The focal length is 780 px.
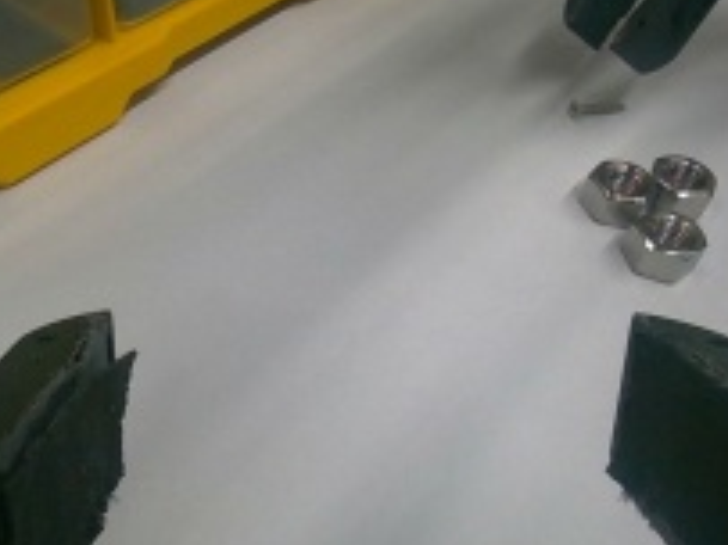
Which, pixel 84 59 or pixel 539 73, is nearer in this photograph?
pixel 84 59

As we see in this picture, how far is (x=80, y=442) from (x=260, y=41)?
275 mm

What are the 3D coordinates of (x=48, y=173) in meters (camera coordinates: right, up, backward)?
(-0.109, 0.034, -0.262)

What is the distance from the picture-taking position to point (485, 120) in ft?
1.008

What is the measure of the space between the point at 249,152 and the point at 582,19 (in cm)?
13.1

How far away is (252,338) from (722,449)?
156 mm

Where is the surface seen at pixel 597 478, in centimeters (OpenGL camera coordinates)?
(6.0, -5.4, -20.4)

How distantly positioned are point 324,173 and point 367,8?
0.378 ft

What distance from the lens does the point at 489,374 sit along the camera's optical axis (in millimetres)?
223

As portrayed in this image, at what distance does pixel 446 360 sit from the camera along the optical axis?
22.6 centimetres

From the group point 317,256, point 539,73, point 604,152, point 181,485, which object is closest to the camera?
point 181,485

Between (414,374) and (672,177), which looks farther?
(672,177)

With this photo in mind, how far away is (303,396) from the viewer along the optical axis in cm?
21.1

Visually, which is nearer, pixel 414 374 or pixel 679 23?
pixel 414 374

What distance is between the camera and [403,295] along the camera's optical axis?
0.241 m

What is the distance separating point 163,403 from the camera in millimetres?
205

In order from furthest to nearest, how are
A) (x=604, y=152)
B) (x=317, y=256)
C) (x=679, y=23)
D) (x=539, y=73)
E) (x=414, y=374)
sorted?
(x=539, y=73), (x=604, y=152), (x=679, y=23), (x=317, y=256), (x=414, y=374)

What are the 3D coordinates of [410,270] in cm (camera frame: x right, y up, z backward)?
(1.4, 0.0, -24.8)

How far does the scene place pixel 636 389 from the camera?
3.92 inches

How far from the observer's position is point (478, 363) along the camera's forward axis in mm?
226

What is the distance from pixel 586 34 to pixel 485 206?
8.2cm

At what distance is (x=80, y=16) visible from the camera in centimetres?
26.4

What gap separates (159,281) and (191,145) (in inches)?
2.61
